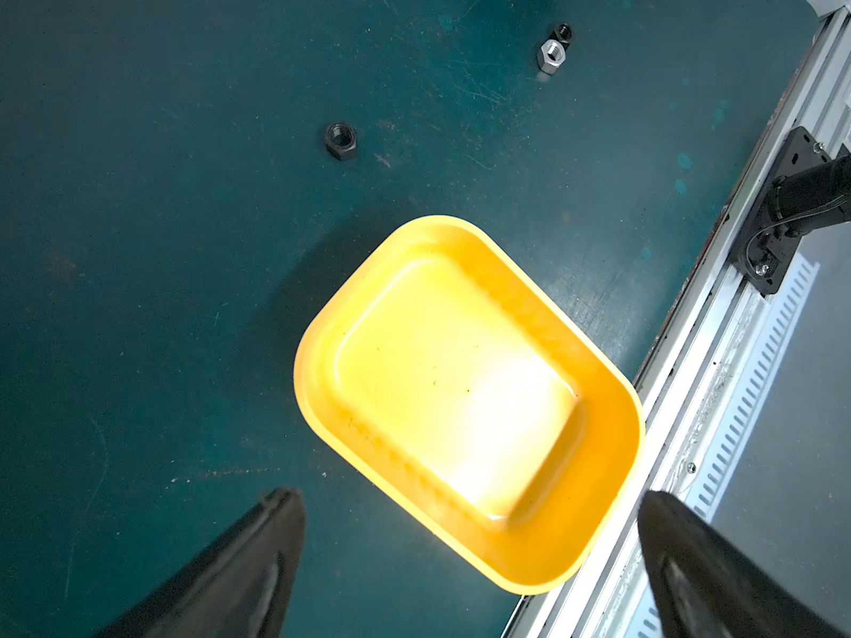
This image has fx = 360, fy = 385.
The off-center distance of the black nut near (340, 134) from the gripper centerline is 10.4 centimetres left.
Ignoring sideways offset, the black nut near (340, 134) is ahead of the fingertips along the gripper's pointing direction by 25.1 centimetres.
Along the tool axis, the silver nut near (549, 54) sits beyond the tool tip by 34.7 centimetres.
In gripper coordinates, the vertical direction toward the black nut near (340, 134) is up.
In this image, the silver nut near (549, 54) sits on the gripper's right.
